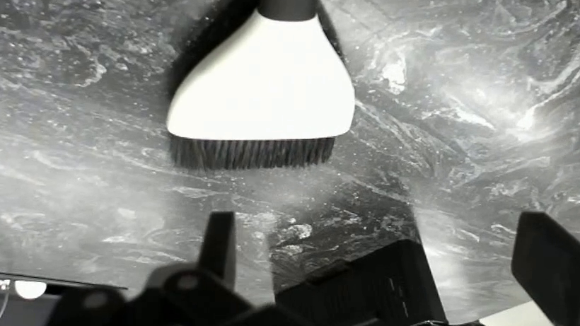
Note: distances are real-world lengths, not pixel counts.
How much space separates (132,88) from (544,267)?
32.4 centimetres

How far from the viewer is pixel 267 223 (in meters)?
0.623

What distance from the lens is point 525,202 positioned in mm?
678

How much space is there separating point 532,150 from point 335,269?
0.350 meters

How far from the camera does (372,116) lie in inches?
18.48

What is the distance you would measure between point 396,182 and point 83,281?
43.6 cm

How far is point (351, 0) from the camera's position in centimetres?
35.4

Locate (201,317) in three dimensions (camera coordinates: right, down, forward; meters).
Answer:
(-0.018, 0.031, 0.102)

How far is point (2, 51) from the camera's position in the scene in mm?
342

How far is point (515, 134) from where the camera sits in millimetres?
530

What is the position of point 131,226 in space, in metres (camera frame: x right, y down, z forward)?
(-0.179, 0.072, 0.579)

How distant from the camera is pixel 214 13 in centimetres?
34.4

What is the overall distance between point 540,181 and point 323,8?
41.0cm

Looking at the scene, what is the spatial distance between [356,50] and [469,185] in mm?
292

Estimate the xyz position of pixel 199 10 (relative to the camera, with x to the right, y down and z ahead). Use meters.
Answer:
(-0.059, -0.100, 0.342)

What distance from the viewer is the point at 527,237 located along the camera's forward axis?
0.157 m

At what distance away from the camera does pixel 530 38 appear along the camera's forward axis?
16.23 inches

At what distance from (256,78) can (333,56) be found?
0.056 m

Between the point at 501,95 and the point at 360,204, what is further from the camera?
the point at 360,204

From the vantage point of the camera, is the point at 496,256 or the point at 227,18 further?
the point at 496,256

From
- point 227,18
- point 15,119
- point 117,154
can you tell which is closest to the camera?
point 227,18

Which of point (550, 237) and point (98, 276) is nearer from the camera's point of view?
point (550, 237)

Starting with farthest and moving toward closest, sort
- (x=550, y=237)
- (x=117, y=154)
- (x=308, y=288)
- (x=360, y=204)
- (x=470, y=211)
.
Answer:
(x=308, y=288)
(x=470, y=211)
(x=360, y=204)
(x=117, y=154)
(x=550, y=237)
